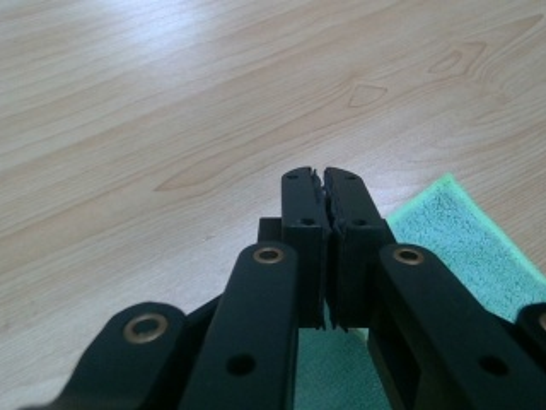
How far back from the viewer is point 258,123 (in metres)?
0.216

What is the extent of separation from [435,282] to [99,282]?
15.2cm

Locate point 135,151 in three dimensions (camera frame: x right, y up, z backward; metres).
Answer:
(-0.073, 0.029, -0.202)

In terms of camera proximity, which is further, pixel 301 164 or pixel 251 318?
pixel 301 164

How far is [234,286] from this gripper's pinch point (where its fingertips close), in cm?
5.0

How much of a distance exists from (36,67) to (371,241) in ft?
0.751

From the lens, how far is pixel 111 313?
0.166 m

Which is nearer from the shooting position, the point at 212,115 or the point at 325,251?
the point at 325,251

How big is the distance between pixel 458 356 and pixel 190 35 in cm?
24.5

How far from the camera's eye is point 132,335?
2.36 inches

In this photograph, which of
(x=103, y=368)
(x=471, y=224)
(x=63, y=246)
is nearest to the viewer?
(x=103, y=368)

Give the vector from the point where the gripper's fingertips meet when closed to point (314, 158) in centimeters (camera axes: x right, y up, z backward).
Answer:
(0.7, 3.3, -9.7)

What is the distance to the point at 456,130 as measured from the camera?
8.89 inches

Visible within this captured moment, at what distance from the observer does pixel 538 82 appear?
0.250 metres

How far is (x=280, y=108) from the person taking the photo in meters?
0.222

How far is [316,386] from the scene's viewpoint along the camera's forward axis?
0.159 metres

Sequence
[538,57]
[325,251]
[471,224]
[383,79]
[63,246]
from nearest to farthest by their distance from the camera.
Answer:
1. [325,251]
2. [63,246]
3. [471,224]
4. [383,79]
5. [538,57]

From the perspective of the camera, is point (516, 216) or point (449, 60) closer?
point (516, 216)

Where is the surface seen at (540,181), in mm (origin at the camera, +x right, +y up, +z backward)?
(162, 14, -215)

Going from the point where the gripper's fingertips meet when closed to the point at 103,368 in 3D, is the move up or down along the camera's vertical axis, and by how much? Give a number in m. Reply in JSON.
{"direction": "down", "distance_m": 0.017}

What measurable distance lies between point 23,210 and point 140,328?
6.16 inches

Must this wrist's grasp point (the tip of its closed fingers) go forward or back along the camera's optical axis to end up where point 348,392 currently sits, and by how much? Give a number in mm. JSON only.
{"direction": "forward", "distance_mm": 47}

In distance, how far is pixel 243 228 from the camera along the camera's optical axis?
0.616 feet

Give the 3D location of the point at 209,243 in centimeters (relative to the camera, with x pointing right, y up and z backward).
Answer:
(-3.1, -1.9, -18.3)

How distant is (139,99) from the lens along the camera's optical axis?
0.217 metres

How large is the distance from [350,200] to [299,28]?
0.199 m

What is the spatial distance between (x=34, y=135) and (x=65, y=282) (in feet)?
0.278
